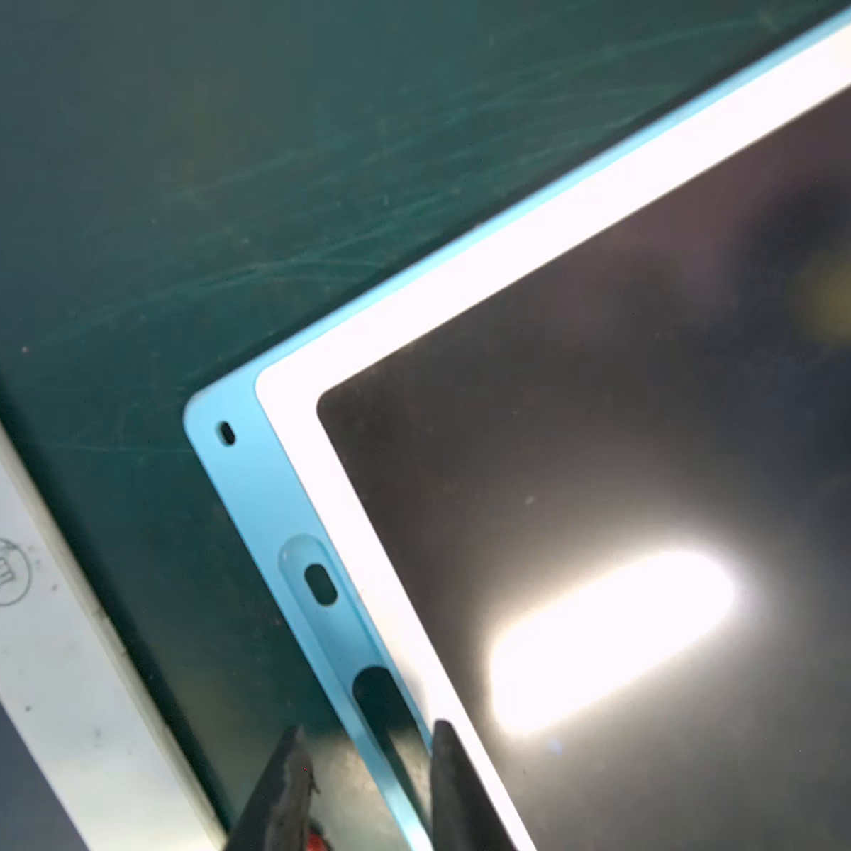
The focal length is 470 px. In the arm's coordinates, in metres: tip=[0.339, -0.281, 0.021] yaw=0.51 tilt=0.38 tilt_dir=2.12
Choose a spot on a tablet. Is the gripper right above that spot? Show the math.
Tablet: pixel (652, 465)
Going straight down, the gripper lands at: (368, 710)
Gap right in the image ≈ 0.058 m
Gap up in the image ≈ 0.049 m
Image right, in the arm's axes = (cos(yaw), sin(yaw)) = (cos(0.51), sin(0.51)) = (0.873, 0.488)
Image up, in the arm's axes = (-sin(yaw), cos(yaw)) = (-0.488, 0.873)
Move = gap right × image right + gap up × image up = 0.058 × (0.873, 0.488) + 0.049 × (-0.488, 0.873) = (0.027, 0.071) m
New position = tip + move = (0.339, -0.281) + (0.027, 0.071) = (0.366, -0.210) m
Length of the move = √(0.027² + 0.071²) = 0.076 m
Lined up (within 0.02 m)? 0.076 ≥ 0.02, so no
